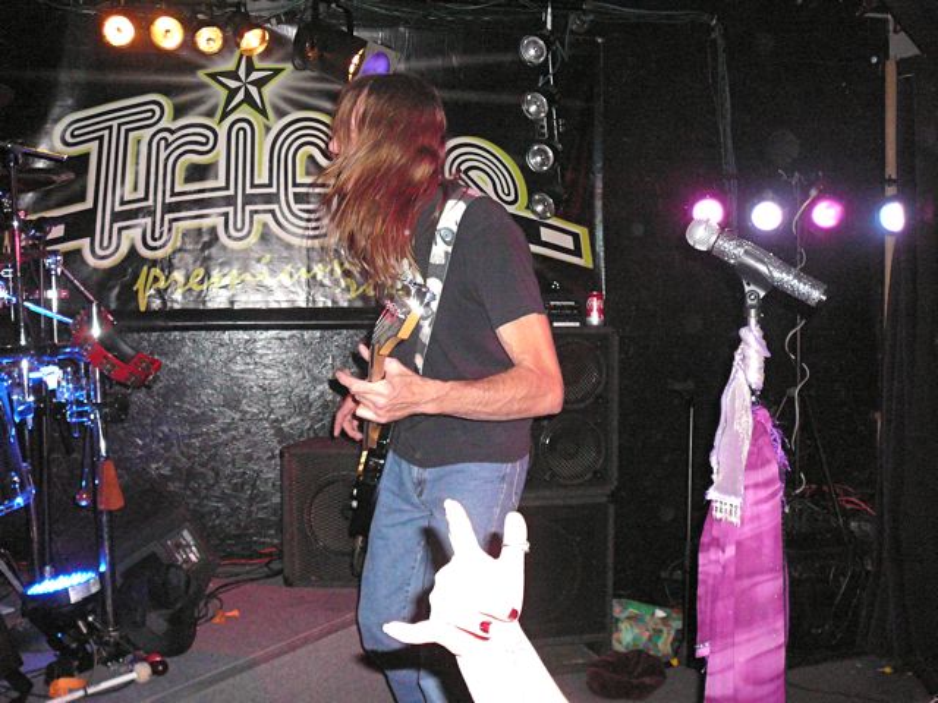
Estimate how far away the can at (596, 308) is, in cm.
338.0
